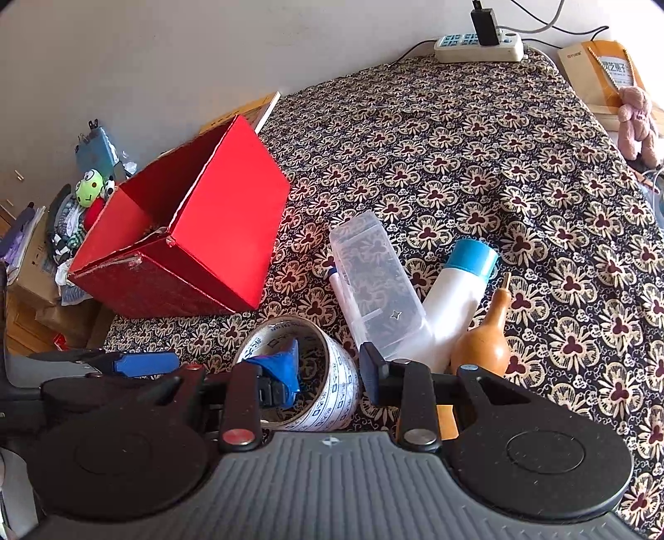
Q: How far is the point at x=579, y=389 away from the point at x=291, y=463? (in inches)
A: I'd say 8.2 in.
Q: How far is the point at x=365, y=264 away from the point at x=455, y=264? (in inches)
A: I'd say 2.9 in.
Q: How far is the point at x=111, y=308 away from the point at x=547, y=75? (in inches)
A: I'd say 30.3 in.
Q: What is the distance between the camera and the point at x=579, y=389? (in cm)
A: Roughly 15.0 cm from the viewpoint.
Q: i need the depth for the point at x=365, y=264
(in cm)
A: It's roughly 25.5 cm from the lens.
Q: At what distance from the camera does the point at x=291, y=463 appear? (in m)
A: 0.049 m, roughly.
